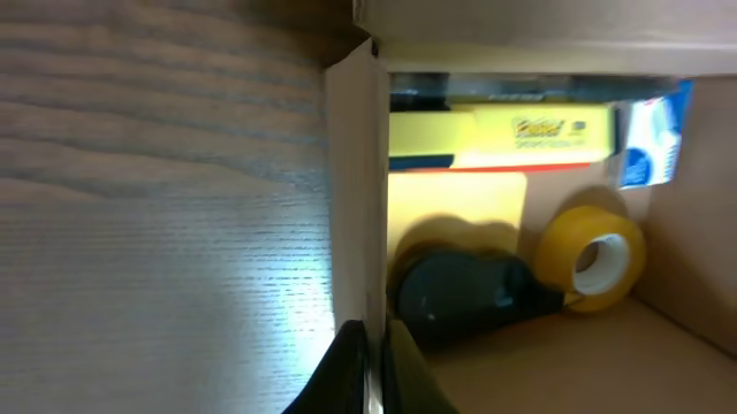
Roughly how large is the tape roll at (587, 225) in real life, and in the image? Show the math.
Real size ≈ 5.9 cm
Edges: (540, 241), (636, 279)
Size in pixels = sqrt((636 - 540)^2 + (279 - 241)^2) = 103 px
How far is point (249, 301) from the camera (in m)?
0.193
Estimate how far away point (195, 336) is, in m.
0.194
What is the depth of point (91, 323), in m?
0.182
